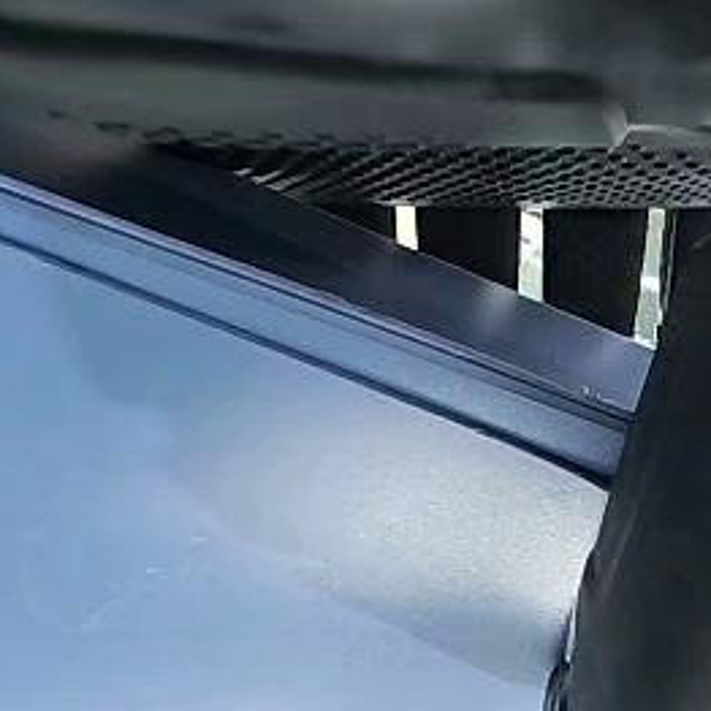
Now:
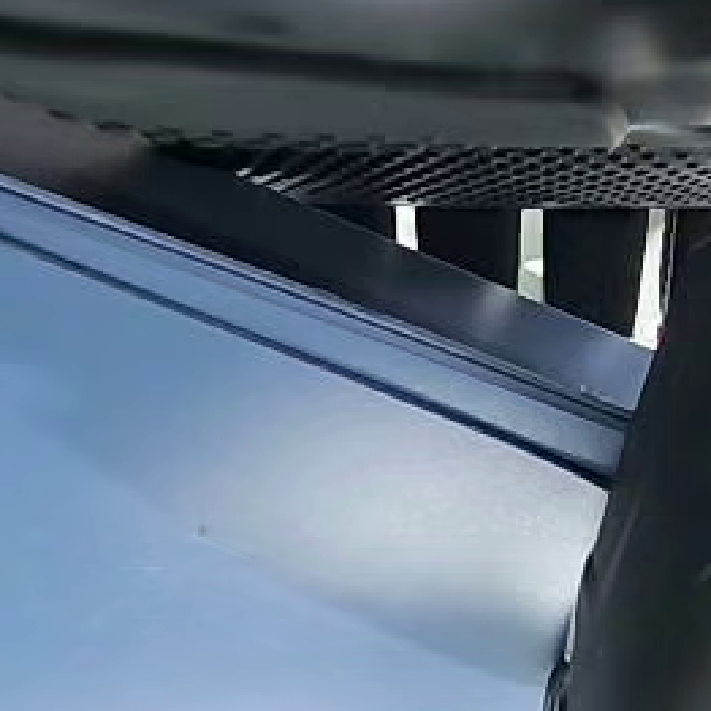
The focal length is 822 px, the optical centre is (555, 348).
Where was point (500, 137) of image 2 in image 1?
on the gripper
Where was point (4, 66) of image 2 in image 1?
on the gripper
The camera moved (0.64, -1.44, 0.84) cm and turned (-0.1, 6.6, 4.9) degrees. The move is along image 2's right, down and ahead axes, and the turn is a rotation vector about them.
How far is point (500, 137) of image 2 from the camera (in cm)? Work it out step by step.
In image 1: it moves with the camera, so can't triangulate
Estimated depth ≈ 6.3 cm
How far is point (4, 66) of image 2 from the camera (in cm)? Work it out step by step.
In image 1: it moves with the camera, so can't triangulate
Estimated depth ≈ 5.8 cm
